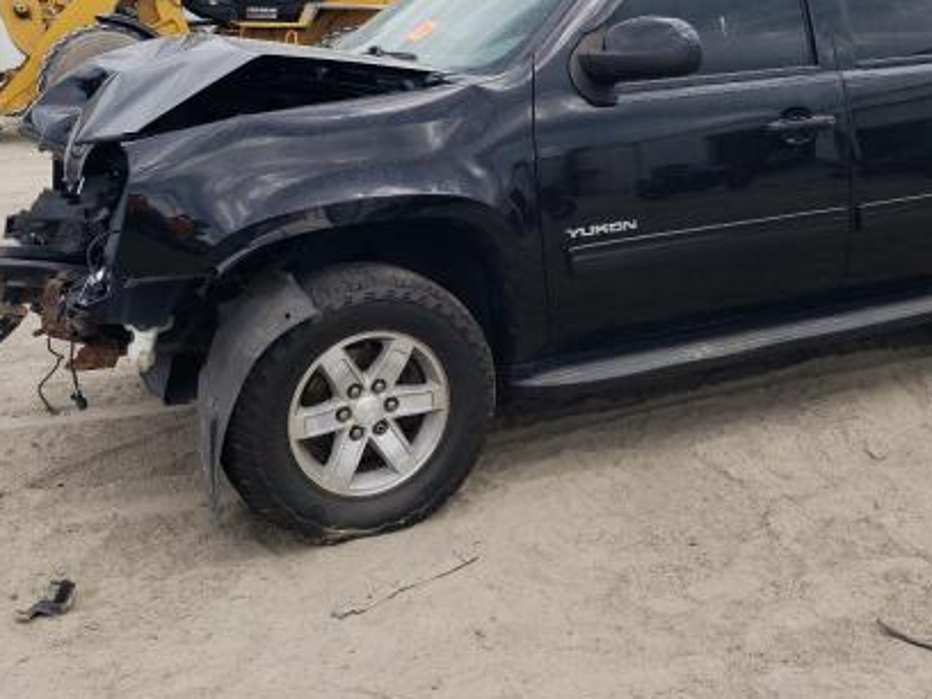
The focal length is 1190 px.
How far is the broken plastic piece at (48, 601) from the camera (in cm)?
336.5
